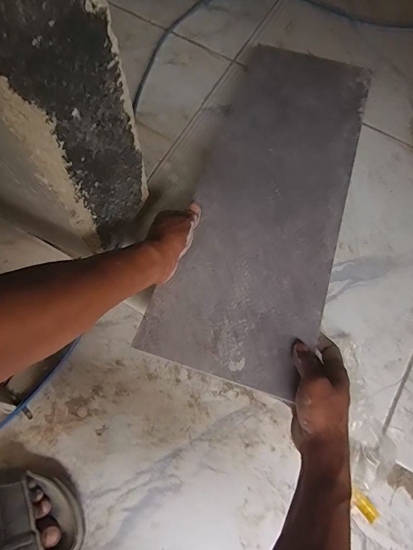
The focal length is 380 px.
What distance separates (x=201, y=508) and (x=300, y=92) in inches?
25.77

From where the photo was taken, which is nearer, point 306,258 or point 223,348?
point 223,348

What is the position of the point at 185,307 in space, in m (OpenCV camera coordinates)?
(-0.025, 0.040, 0.465)

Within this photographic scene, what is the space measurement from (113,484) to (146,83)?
0.666 m

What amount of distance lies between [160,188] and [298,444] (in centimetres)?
43.9

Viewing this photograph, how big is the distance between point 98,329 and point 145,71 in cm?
48.5

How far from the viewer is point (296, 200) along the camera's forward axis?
21.34 inches

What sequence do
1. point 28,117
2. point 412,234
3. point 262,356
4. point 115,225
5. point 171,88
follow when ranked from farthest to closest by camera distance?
point 171,88 > point 412,234 > point 115,225 > point 262,356 > point 28,117

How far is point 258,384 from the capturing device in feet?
1.399

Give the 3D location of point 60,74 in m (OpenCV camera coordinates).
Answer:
(-0.103, -0.142, 0.265)

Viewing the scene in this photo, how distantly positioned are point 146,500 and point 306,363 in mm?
295

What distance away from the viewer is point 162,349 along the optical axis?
0.442 metres

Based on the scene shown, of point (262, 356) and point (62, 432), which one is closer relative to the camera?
point (262, 356)

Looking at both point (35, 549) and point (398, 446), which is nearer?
point (35, 549)

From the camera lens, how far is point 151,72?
705mm

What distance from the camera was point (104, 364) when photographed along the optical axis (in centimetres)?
55.3

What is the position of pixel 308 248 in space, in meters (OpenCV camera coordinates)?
(0.137, -0.036, 0.505)

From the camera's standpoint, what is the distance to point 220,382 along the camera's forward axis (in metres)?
0.552

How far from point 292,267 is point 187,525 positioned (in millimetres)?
369

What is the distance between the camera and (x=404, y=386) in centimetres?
54.9

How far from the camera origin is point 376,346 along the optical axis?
56.4cm

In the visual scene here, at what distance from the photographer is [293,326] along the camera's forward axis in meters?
0.458

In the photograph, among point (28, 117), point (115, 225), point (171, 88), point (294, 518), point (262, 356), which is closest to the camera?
point (28, 117)
